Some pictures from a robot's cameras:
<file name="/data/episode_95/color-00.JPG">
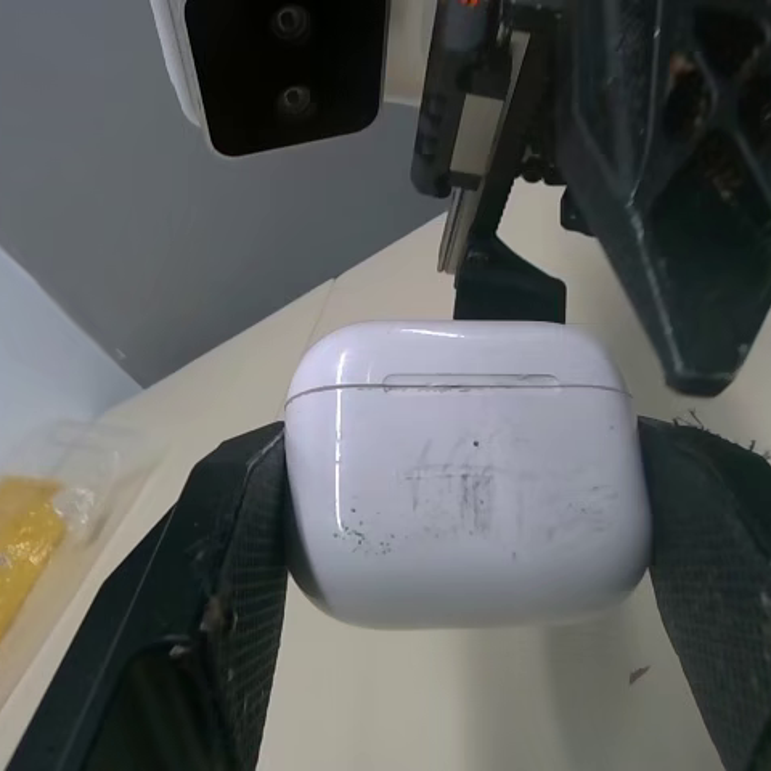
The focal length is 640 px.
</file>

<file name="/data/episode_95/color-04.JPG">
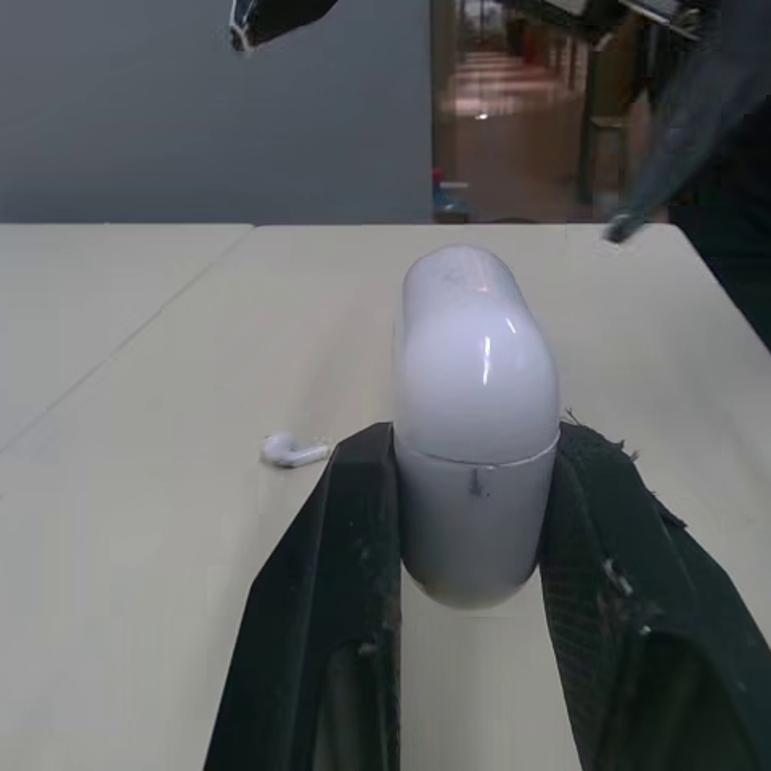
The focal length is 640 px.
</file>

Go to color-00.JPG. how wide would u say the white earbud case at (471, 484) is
4.9 centimetres
